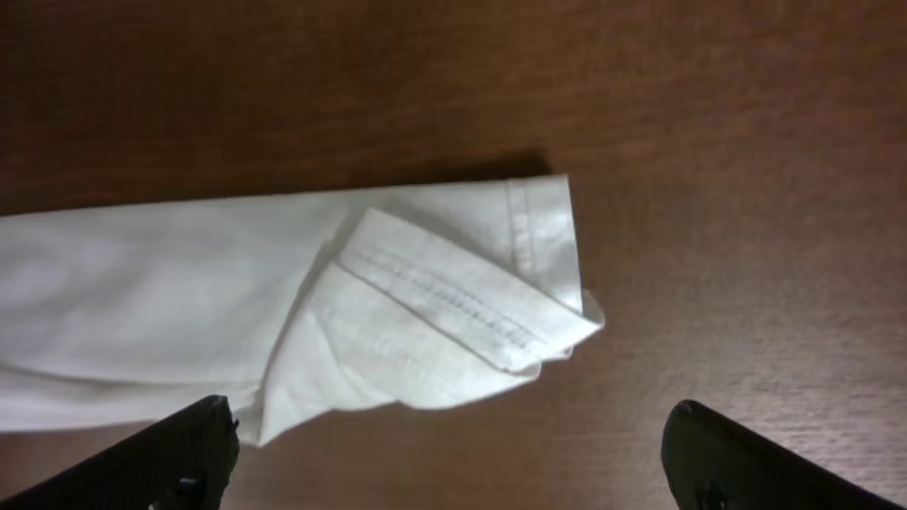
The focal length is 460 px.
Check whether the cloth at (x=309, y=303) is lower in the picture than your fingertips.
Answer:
No.
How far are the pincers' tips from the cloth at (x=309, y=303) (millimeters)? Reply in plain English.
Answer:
About 84 mm.
